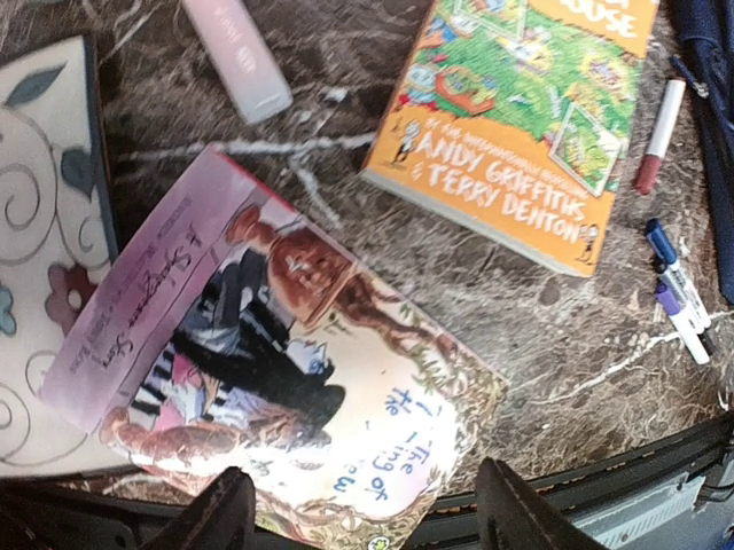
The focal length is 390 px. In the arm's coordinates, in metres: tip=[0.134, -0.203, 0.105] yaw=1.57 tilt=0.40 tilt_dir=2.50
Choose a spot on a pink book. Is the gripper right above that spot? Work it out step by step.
Pink book: pixel (235, 340)
Going straight down, the gripper lands at: (321, 383)
Error right in the image ≈ -0.036 m
Error up in the image ≈ 0.023 m
Image right, in the arm's axes = (cos(yaw), sin(yaw)) = (cos(1.57), sin(1.57)) = (0.001, 1.000)
Image up, in the arm's axes = (-sin(yaw), cos(yaw)) = (-1.000, 0.001)
Move = error right * image right + error up * image up = -0.036 * (0.001, 1.000) + 0.023 * (-1.000, 0.001) = (-0.023, -0.036) m
New position = tip + move = (0.134, -0.203) + (-0.023, -0.036) = (0.111, -0.239) m
Distance to move = sqrt((-0.023)^2 + (-0.036)^2) = 0.043 m
Lined up (within 0.02 m)? 0.043 >= 0.02, so no
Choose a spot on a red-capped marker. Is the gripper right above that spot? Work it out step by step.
Red-capped marker: pixel (677, 86)
Going straight down, the gripper lands at: (321, 383)
Error right in the image ≈ 0.280 m
Error up in the image ≈ 0.187 m
Image right, in the arm's axes = (cos(yaw), sin(yaw)) = (cos(1.57), sin(1.57)) = (0.001, 1.000)
Image up, in the arm's axes = (-sin(yaw), cos(yaw)) = (-1.000, 0.001)
Move = error right * image right + error up * image up = 0.280 * (0.001, 1.000) + 0.187 * (-1.000, 0.001) = (-0.187, 0.280) m
New position = tip + move = (0.134, -0.203) + (-0.187, 0.280) = (-0.053, 0.077) m
Distance to move = sqrt((-0.187)^2 + 0.280^2) = 0.337 m
Lined up (within 0.02 m)? 0.337 >= 0.02, so no
